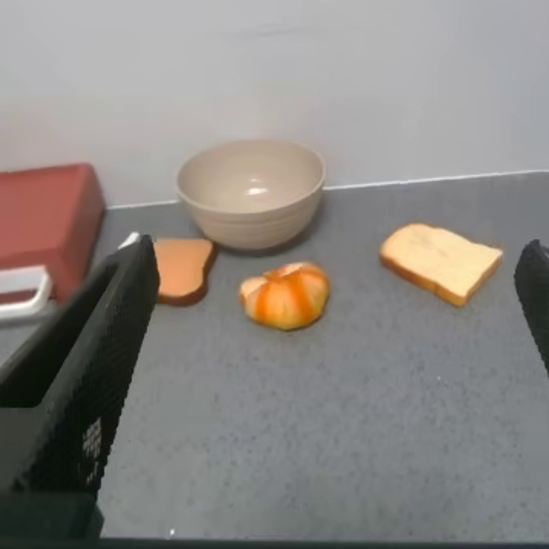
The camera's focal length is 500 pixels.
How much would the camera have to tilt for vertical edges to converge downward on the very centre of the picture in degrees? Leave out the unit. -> 50
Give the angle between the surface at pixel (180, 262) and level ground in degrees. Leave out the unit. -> 0
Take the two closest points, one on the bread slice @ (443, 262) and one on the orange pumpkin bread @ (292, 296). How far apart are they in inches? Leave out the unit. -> 3.5
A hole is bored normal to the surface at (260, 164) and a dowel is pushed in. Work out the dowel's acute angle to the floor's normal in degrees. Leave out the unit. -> 59
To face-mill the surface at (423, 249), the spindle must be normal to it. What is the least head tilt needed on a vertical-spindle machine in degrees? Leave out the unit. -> 0
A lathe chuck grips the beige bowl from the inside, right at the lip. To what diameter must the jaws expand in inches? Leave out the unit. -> 7.3
